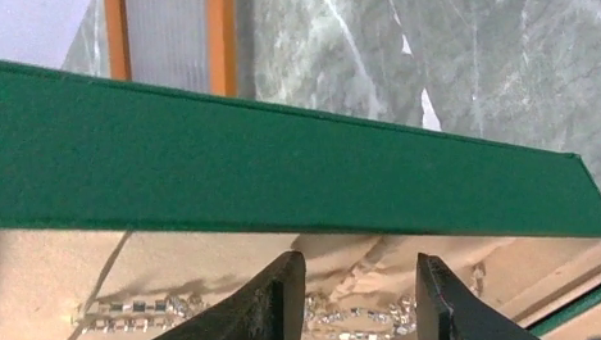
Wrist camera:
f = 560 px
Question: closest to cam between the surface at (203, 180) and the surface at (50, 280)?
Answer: The surface at (203, 180).

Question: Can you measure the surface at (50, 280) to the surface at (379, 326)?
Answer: 105 millimetres.

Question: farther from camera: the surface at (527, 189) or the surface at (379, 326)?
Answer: The surface at (379, 326).

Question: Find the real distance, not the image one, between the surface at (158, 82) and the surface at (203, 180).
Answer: 392 millimetres.

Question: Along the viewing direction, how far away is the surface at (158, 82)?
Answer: 471 millimetres.

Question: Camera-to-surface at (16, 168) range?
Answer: 85 millimetres.

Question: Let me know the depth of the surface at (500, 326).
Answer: 87 millimetres.

